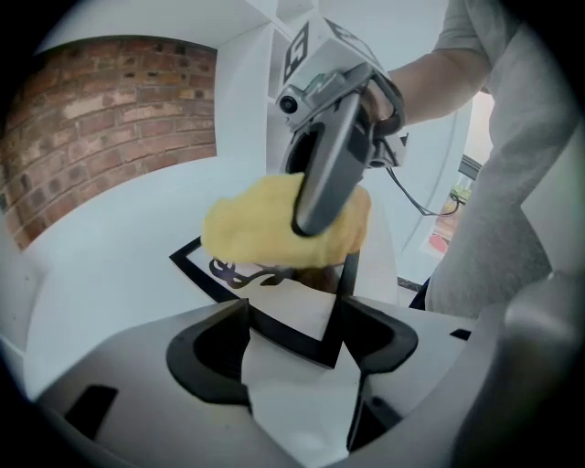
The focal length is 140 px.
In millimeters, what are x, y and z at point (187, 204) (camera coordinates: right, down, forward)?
(-247, -67, 274)

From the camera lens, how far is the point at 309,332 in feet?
0.313

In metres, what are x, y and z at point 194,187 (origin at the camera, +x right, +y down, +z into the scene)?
(-0.314, -0.143, 0.372)

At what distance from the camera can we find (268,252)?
0.102 metres

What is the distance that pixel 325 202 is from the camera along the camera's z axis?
3.76 inches

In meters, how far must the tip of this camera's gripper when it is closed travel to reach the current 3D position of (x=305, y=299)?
0.014

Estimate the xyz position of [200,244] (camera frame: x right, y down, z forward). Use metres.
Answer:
(-0.125, 0.016, 0.165)

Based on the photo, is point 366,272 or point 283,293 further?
point 366,272

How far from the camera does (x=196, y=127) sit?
0.383 metres

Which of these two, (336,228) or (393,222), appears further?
(393,222)

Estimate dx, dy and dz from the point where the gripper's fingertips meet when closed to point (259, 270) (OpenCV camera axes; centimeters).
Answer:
(-4.5, -1.3, 3.4)

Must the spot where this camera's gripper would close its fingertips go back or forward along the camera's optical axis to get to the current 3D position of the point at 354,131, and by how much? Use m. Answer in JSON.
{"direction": "back", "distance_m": 0.026}

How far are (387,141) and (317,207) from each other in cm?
11.8

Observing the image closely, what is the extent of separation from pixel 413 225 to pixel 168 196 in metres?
1.222

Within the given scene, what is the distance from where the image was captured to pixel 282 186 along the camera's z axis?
0.100 metres

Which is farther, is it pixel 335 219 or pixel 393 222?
pixel 393 222

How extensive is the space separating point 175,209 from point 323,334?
0.354 m

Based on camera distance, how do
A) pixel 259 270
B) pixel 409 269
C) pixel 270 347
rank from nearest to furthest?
pixel 270 347, pixel 259 270, pixel 409 269

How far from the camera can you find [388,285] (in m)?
0.138

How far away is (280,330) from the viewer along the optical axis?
0.095 meters

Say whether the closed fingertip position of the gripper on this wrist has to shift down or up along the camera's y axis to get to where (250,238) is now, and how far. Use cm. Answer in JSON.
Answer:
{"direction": "up", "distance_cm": 4.9}

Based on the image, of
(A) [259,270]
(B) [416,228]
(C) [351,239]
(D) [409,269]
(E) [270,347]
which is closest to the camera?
(E) [270,347]

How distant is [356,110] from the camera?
0.077 meters

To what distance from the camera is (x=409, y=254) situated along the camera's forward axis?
833 mm

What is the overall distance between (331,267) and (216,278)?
4.99 inches

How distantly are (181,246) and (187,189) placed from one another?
30.0 centimetres
